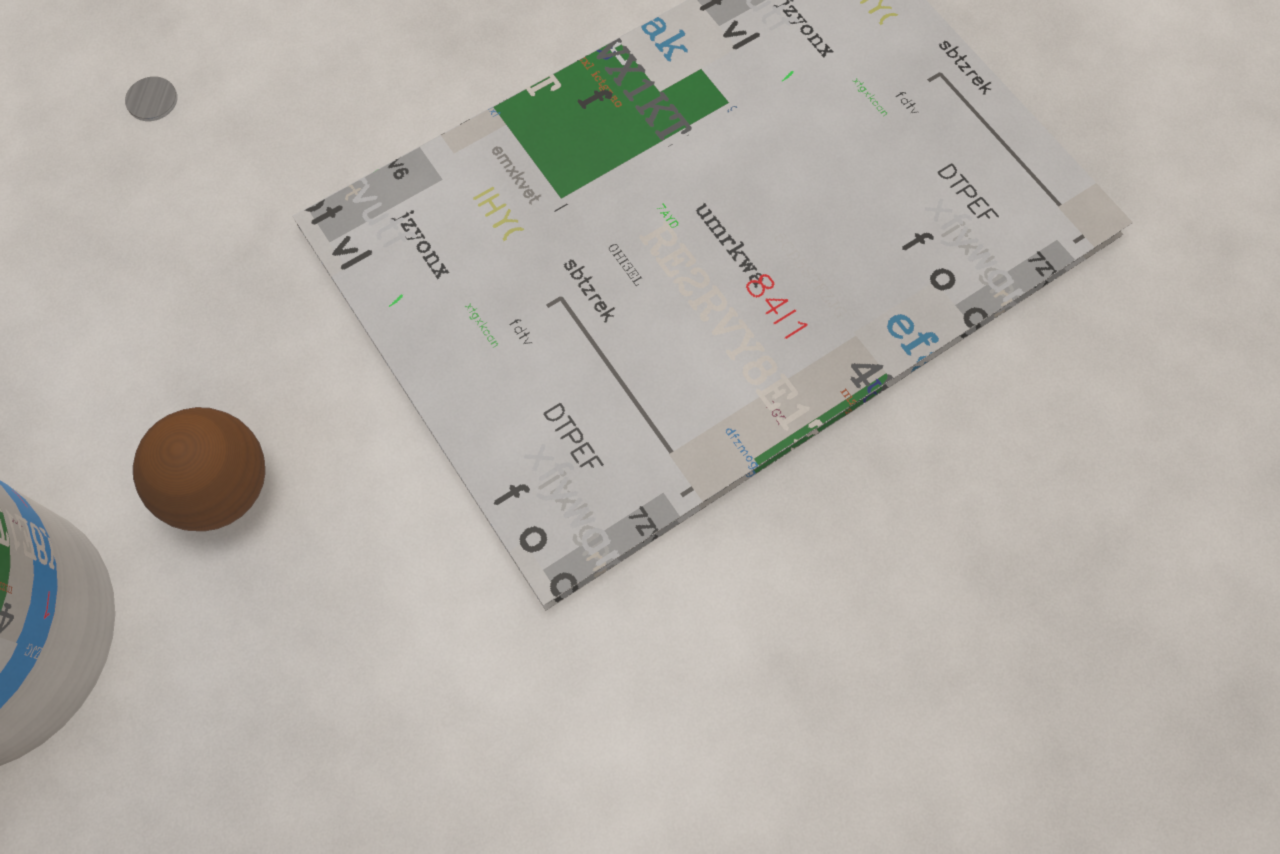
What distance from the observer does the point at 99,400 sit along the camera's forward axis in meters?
0.403

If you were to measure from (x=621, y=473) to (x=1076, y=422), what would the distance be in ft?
0.518

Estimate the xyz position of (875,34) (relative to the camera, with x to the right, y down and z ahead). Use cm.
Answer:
(9.0, -15.0, 44.4)

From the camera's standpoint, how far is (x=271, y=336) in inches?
16.19

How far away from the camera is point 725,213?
0.417 meters

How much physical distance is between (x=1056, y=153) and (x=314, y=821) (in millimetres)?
342

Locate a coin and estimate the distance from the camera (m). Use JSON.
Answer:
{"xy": [151, 98], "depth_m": 0.444}

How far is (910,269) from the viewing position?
40.9cm

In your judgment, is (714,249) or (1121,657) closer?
(1121,657)

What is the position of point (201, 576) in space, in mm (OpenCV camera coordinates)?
(-144, 49, 381)

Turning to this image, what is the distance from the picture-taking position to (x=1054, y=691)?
0.368 meters

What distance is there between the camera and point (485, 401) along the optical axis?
39.2 centimetres

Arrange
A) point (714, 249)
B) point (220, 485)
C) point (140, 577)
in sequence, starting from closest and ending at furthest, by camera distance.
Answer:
point (220, 485), point (140, 577), point (714, 249)

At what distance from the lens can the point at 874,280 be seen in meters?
0.408

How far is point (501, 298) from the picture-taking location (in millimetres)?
406

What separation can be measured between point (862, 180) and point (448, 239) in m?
0.151

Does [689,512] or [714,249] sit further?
[714,249]

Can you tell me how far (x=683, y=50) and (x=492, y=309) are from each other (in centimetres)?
12.8
